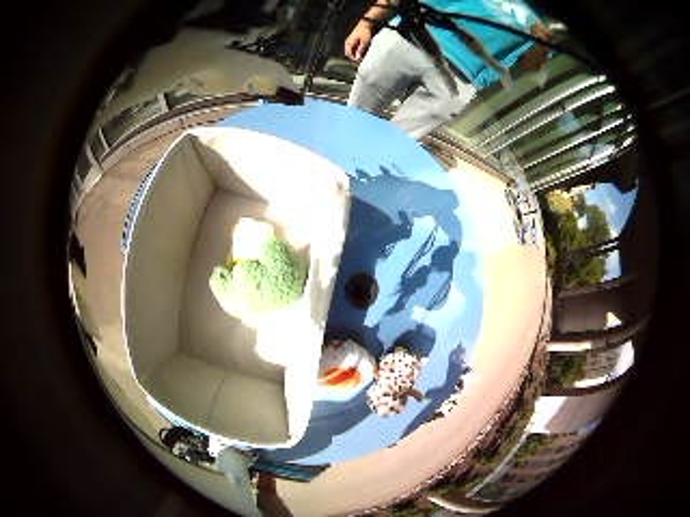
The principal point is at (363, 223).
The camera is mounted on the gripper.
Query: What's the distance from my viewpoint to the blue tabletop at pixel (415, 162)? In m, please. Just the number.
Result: 0.477
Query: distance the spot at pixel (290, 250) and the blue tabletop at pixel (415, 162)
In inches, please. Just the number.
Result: 18.2
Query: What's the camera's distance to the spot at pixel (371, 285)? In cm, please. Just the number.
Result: 32.9
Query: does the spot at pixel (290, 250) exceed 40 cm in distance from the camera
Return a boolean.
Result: false
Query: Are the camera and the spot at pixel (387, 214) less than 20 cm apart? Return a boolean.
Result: false
